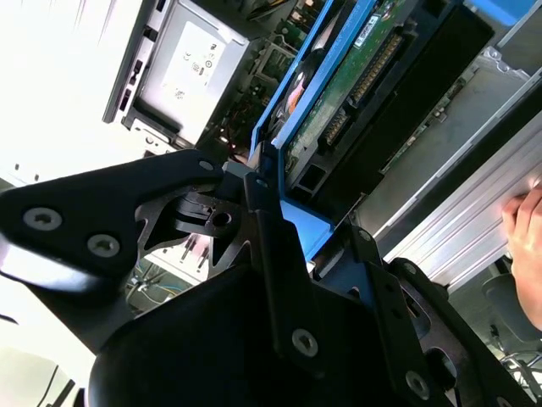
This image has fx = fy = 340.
1. Is the separation between the spot at 170,322 and the camera under 50 millimetres?
No.
2. What is the distance between the camera and the spot at 492,248 (millimeters)?
572
3. Give me the depth of the spot at 212,57. Report lengths in millimeters.
333
